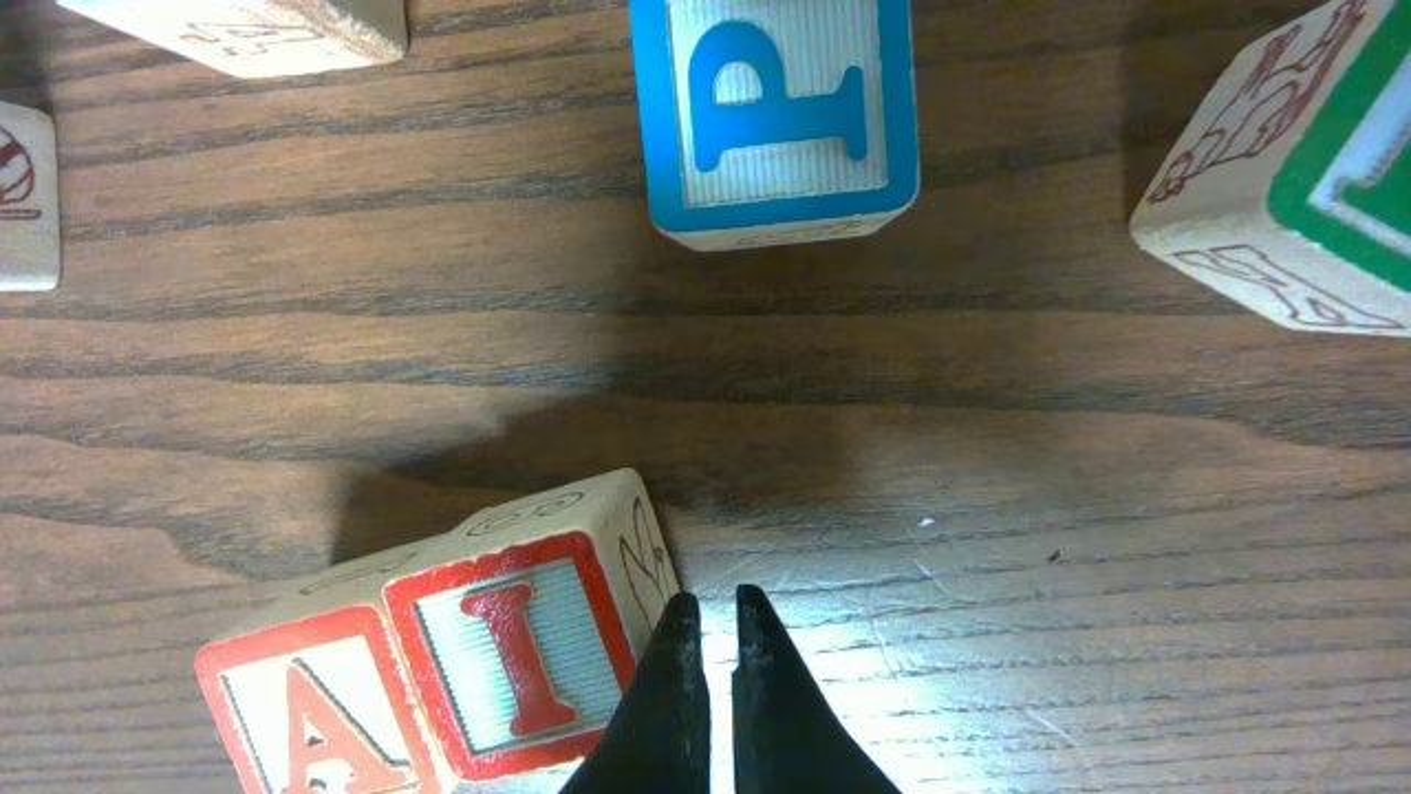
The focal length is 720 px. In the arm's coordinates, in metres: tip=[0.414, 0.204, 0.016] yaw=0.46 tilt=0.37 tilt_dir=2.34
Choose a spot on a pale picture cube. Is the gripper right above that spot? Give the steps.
Pale picture cube: pixel (777, 78)
Spot straight below the gripper: (715, 596)
Offset right in the picture ~ 0.009 m
Offset up in the picture ~ 0.070 m
Picture right, in the arm's axes = (cos(yaw), sin(yaw)) = (cos(0.46), sin(0.46)) = (0.896, 0.444)
Picture up, in the arm's axes = (-sin(yaw), cos(yaw)) = (-0.444, 0.896)
Move = offset right * picture right + offset up * picture up = 0.009 * (0.896, 0.444) + 0.070 * (-0.444, 0.896) = (-0.023, 0.067) m
Target = tip + move = (0.414, 0.204) + (-0.023, 0.067) = (0.391, 0.271) m
Distance to move = sqrt((-0.023)**2 + 0.067**2) = 0.071 m
Lined up (within 0.02 m)? 0.071 >= 0.02, so no
